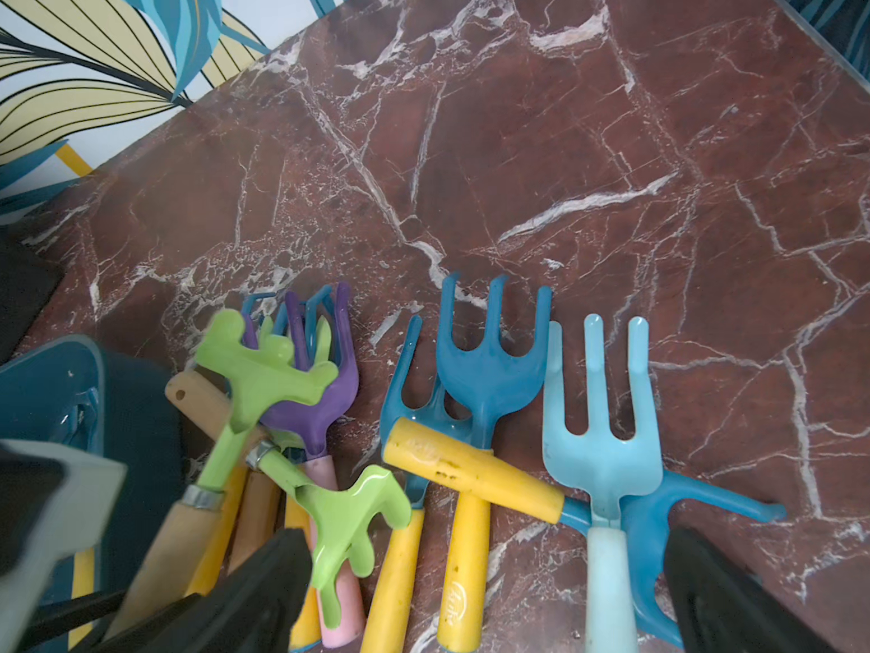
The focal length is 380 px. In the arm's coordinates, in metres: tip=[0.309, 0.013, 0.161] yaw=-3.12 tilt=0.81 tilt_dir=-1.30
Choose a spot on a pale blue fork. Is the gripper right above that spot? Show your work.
Pale blue fork: pixel (595, 455)
Spot straight below the gripper: (539, 504)
Error right in the picture ≈ 0.031 m
Error up in the picture ≈ 0.023 m
Picture right, in the arm's axes = (cos(yaw), sin(yaw)) = (cos(-3.12), sin(-3.12)) = (-1.000, -0.022)
Picture up, in the arm's axes = (-sin(yaw), cos(yaw)) = (0.022, -1.000)
Move = error right × picture right + error up × picture up = 0.031 × (-1.000, -0.022) + 0.023 × (0.022, -1.000) = (-0.030, -0.024) m
Goal = tip + move = (0.309, 0.013) + (-0.030, -0.024) = (0.279, -0.011) m
Length of the move = √((-0.030)² + (-0.024)²) = 0.038 m
Lined up (within 0.02 m)? 0.038 ≥ 0.02, so no
